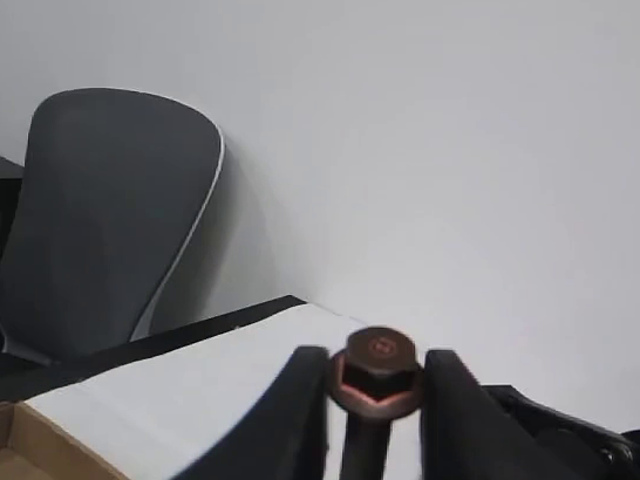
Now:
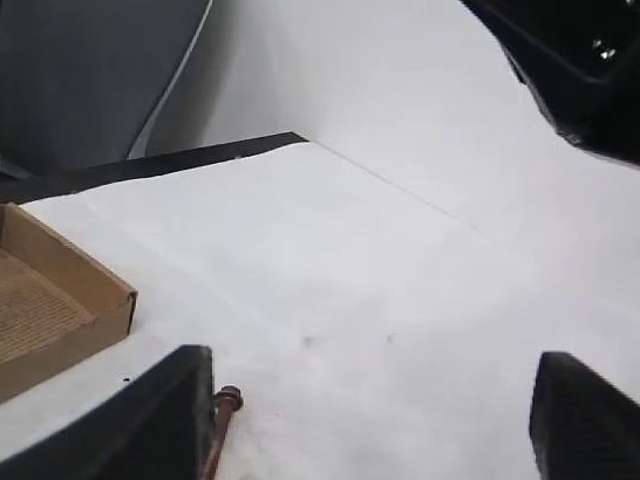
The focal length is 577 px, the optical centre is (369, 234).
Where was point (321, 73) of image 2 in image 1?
[313, 240]
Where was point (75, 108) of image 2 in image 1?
[82, 290]
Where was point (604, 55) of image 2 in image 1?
moved
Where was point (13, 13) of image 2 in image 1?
[27, 208]
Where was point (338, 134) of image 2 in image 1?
[332, 294]
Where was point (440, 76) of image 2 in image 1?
[422, 237]
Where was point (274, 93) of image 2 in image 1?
[271, 260]
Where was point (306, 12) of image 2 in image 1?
[296, 188]
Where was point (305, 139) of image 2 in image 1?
[303, 301]
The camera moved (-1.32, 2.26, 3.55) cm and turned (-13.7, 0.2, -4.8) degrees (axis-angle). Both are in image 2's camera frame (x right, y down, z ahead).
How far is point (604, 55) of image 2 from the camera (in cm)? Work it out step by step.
In image 1: it moved, so can't triangulate
Estimated depth: about 14.1 cm
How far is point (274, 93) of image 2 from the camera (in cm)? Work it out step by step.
In image 1: (271, 260)
Lens distortion: small
Corrected for the turn = (271, 260) rotated by (13.7, -0.2, 4.8) degrees = (271, 112)
Disparity in y = 112 - 93 = 19 px
Pixels from centre = 112 - 234 = -122 px
Depth = (focal length * move down - pixels from centre * move ahead) / disparity = (577 * 2.26 - (-122) * 3.55) / 19 = (1304.02 - (-433.1)) / 19 = 1737.12 / 19 = 91.4 cm
